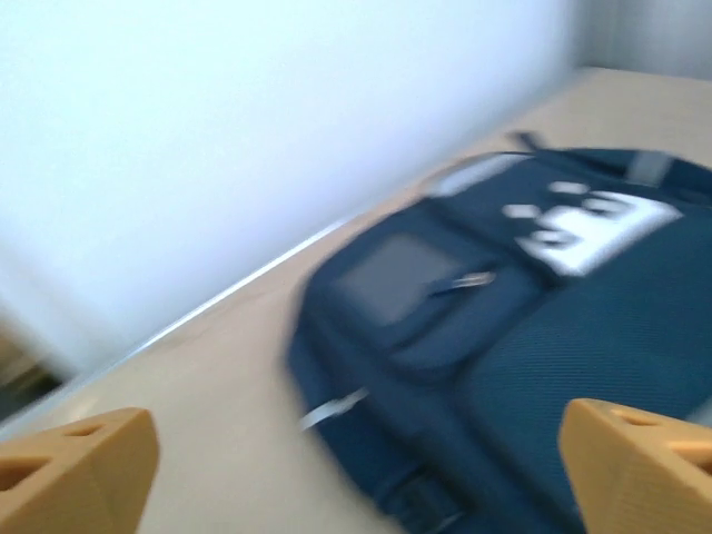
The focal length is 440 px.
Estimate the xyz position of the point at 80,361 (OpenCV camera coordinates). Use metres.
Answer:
(-0.324, 0.116, 0.513)

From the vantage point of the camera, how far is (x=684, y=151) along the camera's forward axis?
1.664 ft

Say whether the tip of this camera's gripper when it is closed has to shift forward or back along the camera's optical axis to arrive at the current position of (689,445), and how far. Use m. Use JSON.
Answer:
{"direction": "back", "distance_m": 0.023}

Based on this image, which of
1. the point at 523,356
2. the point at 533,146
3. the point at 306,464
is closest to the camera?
the point at 523,356

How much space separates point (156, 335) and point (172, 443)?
15.5 cm

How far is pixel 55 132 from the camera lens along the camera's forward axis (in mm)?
396

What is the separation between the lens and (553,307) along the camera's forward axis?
0.278 metres

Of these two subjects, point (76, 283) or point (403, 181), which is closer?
point (76, 283)

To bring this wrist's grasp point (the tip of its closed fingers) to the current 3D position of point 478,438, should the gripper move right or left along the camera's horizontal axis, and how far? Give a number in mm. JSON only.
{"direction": "right", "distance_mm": 72}

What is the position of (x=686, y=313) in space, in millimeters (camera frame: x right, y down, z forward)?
(198, 29, 254)

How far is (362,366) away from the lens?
1.043 feet

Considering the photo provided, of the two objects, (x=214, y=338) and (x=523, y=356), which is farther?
(x=214, y=338)

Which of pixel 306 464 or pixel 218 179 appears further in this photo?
pixel 218 179

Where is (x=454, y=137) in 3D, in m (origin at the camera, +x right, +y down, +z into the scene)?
(0.169, -0.207, 0.708)

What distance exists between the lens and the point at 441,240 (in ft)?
1.237

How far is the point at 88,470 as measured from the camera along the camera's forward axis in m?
0.072

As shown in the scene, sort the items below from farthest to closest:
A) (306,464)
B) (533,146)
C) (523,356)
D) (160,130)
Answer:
(533,146) > (160,130) > (306,464) > (523,356)

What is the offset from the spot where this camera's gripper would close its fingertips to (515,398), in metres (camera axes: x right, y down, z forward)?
(0.092, 0.042, 0.149)

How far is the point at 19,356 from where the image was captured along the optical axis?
20.65 inches

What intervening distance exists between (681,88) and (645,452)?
743 mm

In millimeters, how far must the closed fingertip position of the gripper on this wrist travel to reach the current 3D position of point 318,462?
277

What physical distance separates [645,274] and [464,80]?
0.482m

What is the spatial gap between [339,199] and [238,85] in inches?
8.43

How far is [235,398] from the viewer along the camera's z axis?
40.8 centimetres

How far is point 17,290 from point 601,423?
528 millimetres

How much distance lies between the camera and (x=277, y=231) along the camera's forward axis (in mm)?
589

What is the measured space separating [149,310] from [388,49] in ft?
1.482
